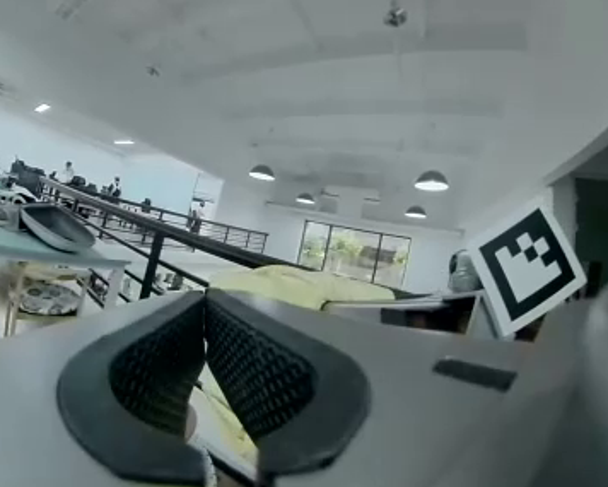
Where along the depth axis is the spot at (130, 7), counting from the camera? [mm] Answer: About 1822 mm.
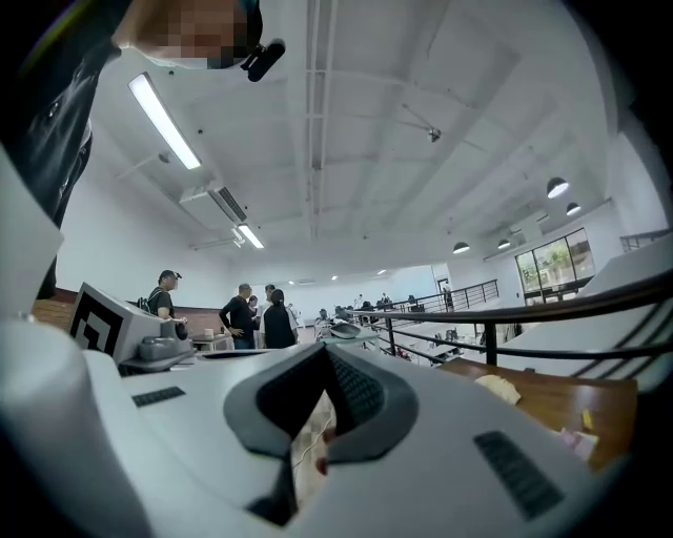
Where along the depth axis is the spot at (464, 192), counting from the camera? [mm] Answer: About 3461 mm.
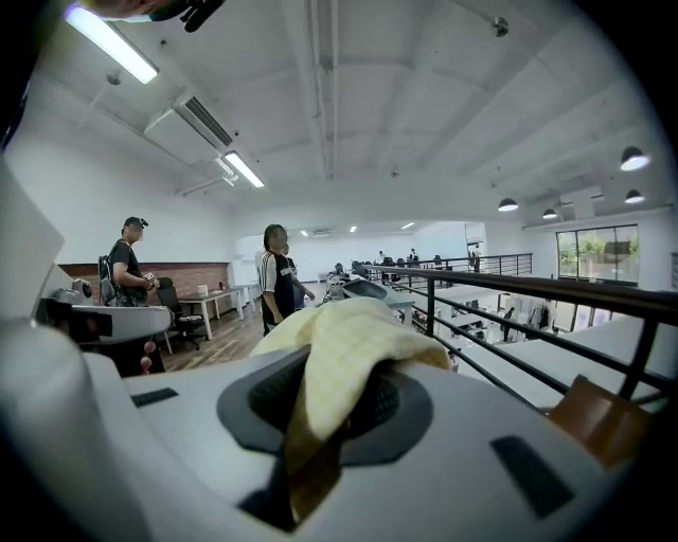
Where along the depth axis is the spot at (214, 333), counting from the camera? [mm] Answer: About 2418 mm.
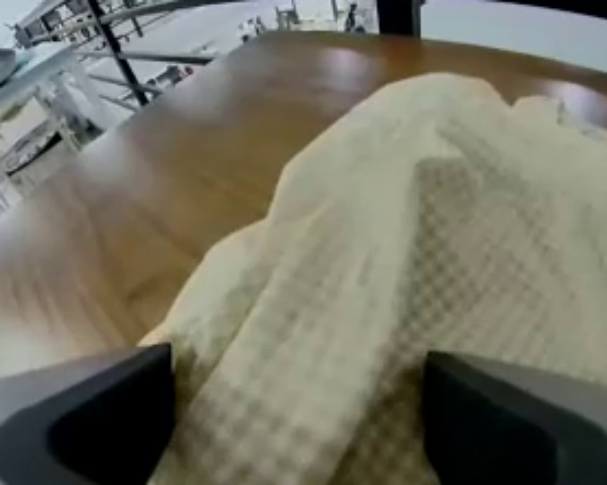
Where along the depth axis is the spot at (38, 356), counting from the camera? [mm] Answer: About 192 mm.
